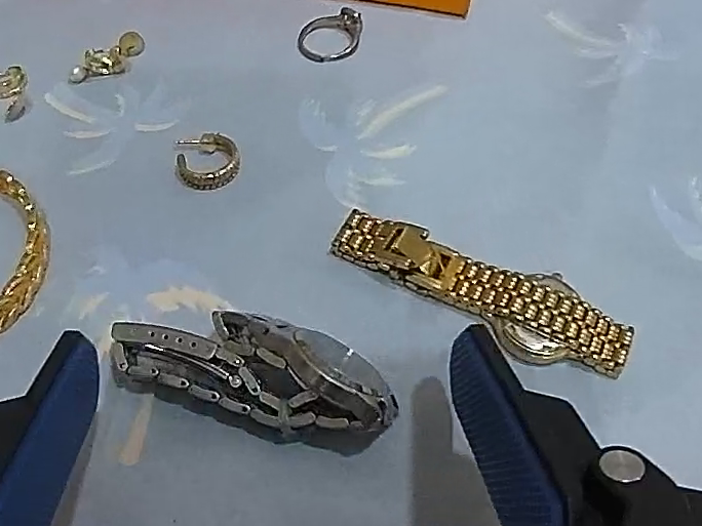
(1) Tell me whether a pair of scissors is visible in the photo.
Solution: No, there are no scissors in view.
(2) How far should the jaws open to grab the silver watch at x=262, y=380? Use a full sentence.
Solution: Measured across, the silver watch at x=262, y=380 comes to 0.022 meters.
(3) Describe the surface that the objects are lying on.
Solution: They are lying on a pale blue surface with a faint white and cream leafy or floral pattern.
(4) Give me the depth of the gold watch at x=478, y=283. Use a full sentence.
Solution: Along the camera's viewing axis, the gold watch at x=478, y=283 is 0.143 meters out.
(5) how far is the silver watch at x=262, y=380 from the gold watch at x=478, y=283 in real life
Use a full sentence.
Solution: The 3D distance between the gold watch at x=478, y=283 and the silver watch at x=262, y=380 comes to 0.055 meters.
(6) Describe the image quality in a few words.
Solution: Somewhat soft and grainy.
